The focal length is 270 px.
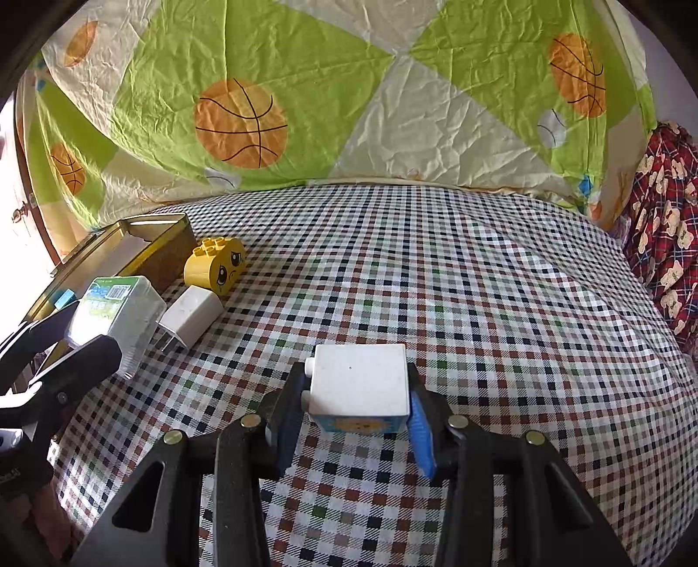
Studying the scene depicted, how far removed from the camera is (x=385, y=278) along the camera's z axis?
224 mm

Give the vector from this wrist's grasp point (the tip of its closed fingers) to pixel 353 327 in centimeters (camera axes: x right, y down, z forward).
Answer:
(0.0, -1.7, 5.8)

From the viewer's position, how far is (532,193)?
34.5cm

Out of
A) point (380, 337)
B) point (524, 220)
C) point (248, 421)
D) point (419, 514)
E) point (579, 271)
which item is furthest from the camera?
point (524, 220)

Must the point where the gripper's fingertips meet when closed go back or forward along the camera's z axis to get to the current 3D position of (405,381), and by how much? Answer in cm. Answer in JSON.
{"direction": "back", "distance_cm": 3.3}

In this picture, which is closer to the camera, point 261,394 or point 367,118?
point 261,394

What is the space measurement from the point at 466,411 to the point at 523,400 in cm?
4.1

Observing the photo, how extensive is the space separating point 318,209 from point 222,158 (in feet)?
0.646

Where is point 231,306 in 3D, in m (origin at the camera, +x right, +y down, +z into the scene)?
(-0.101, 0.005, 0.209)

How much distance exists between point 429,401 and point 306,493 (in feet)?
0.260

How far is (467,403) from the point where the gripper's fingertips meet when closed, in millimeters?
71

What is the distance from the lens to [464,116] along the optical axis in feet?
0.946

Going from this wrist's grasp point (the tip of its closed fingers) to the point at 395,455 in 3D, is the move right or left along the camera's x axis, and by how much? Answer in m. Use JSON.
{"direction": "right", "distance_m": 0.021}

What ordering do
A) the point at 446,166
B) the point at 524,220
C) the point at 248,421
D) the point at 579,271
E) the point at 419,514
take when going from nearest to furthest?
the point at 248,421 → the point at 419,514 → the point at 579,271 → the point at 524,220 → the point at 446,166

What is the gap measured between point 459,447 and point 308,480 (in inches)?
3.36

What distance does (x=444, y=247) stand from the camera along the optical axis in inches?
10.16

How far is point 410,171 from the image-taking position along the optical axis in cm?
36.4

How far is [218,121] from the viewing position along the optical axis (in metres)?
0.304

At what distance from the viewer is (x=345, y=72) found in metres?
0.262

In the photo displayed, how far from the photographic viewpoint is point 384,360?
0.335ft

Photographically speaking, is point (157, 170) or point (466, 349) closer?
point (466, 349)

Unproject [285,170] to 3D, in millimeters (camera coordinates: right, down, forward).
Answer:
(-102, -201, 372)

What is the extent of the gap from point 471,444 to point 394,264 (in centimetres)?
19.1

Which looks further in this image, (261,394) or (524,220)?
(524,220)

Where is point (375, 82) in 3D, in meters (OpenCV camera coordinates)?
(0.032, -0.292, 0.271)

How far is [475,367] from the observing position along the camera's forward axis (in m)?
0.155

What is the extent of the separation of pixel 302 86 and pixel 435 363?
1.224 ft
